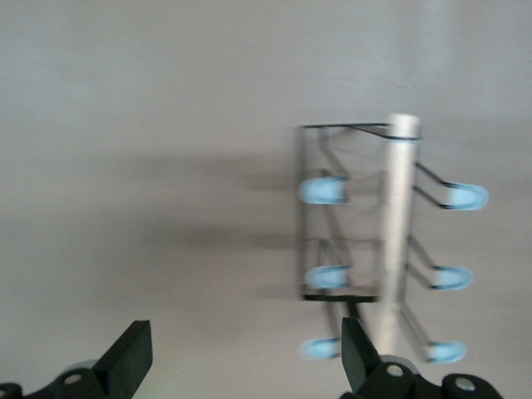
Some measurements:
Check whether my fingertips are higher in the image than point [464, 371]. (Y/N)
Y
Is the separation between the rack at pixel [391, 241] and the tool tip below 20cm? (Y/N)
N
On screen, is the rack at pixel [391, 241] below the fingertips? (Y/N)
N
